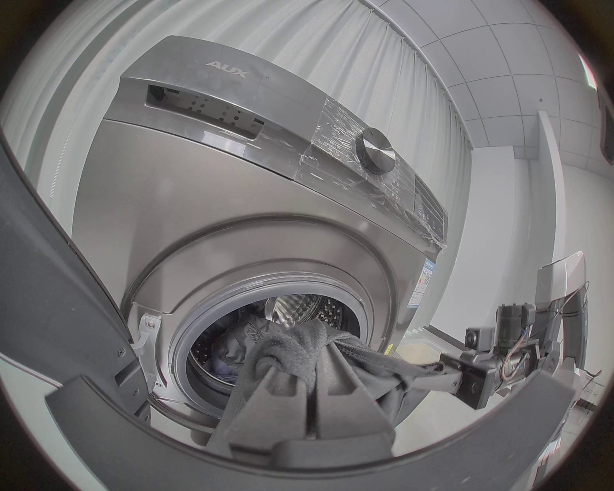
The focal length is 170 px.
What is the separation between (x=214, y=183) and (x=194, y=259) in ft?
0.243

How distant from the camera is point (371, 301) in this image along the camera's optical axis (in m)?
0.261

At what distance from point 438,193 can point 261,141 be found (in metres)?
1.662

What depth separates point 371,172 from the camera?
18.1 cm

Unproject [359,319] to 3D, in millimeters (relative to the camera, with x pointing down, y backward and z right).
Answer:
(121, -247, 85)

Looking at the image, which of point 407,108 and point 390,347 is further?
point 407,108

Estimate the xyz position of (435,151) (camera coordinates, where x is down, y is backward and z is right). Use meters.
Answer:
(-0.802, -1.093, 1.116)

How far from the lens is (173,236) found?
125 mm

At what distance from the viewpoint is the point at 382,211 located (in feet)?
0.686

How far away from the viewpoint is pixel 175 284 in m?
0.137

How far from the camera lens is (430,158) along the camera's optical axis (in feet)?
3.522

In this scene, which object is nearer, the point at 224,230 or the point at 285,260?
the point at 224,230

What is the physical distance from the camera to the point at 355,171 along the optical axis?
0.560ft

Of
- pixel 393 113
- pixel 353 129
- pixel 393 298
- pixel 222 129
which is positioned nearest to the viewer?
pixel 222 129

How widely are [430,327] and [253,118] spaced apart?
8.775 feet

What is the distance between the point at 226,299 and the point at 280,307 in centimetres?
37.4

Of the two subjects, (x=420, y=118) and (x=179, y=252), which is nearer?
(x=179, y=252)

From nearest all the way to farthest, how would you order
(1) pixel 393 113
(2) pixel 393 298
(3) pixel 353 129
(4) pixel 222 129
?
(4) pixel 222 129 < (3) pixel 353 129 < (2) pixel 393 298 < (1) pixel 393 113

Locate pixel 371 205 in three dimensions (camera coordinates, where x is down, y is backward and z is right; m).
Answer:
(-0.050, -0.198, 0.081)

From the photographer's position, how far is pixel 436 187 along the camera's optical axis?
117.8 cm

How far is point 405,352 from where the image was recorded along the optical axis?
68.4cm

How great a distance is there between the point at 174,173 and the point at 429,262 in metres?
0.438
